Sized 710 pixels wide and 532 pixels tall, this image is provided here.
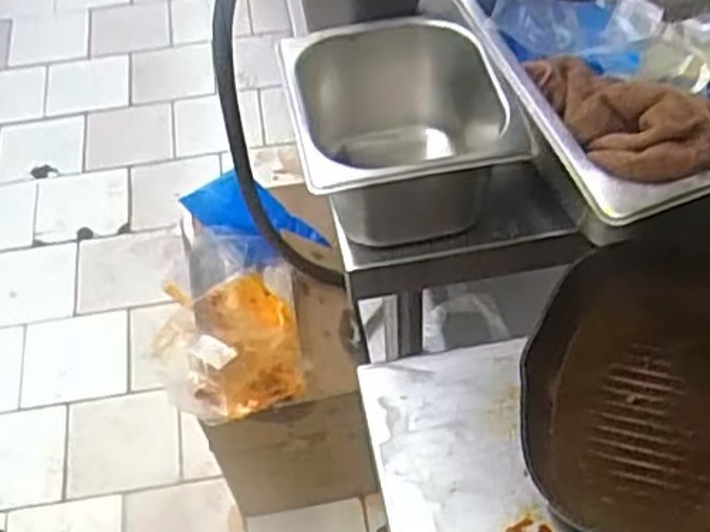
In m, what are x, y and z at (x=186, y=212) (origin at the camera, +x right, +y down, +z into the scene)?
(-0.286, -0.085, 1.535)

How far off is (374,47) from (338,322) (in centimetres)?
72.7

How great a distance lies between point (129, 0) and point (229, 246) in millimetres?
1282

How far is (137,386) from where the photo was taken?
1.706m

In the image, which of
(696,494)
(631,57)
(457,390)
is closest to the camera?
(696,494)

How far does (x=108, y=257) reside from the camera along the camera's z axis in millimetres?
1897

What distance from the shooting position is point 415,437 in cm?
59.2

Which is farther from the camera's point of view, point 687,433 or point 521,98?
point 521,98

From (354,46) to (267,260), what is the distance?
0.743 m

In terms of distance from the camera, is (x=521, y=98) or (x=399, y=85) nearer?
(x=521, y=98)

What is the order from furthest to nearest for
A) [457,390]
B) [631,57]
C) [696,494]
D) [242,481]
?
1. [242,481]
2. [631,57]
3. [457,390]
4. [696,494]

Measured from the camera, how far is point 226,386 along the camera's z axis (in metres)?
1.203

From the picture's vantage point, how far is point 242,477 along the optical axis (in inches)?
54.69

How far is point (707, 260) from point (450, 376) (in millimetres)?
210

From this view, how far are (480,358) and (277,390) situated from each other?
710 millimetres

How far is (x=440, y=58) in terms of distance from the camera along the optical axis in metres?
0.720

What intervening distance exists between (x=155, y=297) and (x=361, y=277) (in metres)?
1.191

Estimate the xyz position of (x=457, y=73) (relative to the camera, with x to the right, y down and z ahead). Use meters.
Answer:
(0.084, -0.151, 0.727)

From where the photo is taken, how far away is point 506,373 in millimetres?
619

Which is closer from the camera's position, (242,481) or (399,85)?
(399,85)

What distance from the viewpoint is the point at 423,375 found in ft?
2.042

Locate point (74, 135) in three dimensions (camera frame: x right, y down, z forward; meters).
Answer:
(-0.650, -0.293, 2.126)

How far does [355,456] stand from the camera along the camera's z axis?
136.7 cm
